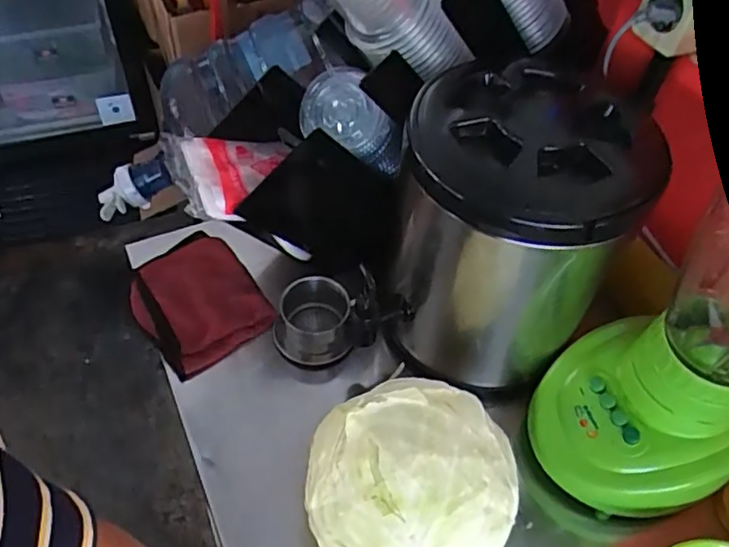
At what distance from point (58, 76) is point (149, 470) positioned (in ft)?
3.153

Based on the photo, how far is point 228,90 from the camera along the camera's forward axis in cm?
95.2

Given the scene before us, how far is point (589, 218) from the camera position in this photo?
454 mm

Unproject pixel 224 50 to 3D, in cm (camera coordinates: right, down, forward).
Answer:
(-20.3, -32.4, 88.6)

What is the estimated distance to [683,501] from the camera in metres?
0.540

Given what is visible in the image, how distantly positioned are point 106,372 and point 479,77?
1.291m

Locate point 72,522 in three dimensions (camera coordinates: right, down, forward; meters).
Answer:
(-0.149, 0.127, 0.311)

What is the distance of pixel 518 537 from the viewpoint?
0.795 metres

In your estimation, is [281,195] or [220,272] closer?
[281,195]

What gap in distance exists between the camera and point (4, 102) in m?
1.515

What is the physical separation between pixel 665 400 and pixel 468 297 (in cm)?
19.0

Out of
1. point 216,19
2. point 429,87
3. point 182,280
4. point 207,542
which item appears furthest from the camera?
point 207,542

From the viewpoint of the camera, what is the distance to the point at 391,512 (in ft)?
1.554

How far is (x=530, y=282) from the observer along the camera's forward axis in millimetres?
562

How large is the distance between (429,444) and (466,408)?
54 millimetres

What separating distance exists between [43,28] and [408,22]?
3.851 ft

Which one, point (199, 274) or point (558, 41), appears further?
point (199, 274)

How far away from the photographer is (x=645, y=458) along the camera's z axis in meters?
0.538

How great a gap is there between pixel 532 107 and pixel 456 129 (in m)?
0.132

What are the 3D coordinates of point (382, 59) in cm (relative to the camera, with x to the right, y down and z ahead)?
(1.7, -19.5, 55.3)

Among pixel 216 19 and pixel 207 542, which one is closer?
pixel 216 19

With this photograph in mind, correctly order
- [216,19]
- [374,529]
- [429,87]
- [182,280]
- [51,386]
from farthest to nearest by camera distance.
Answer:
[51,386] > [216,19] > [182,280] > [429,87] > [374,529]

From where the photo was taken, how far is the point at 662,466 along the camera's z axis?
1.748 feet
